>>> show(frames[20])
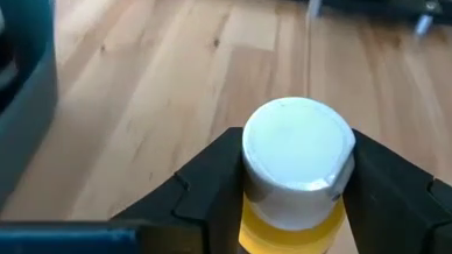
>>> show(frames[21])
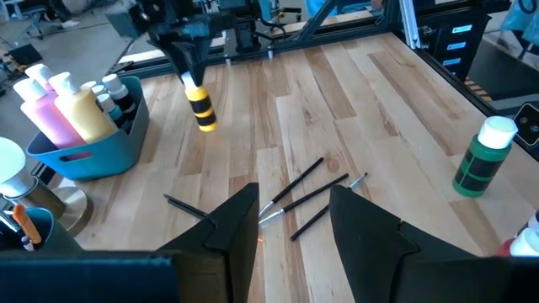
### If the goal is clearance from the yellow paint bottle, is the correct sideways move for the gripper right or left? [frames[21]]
right

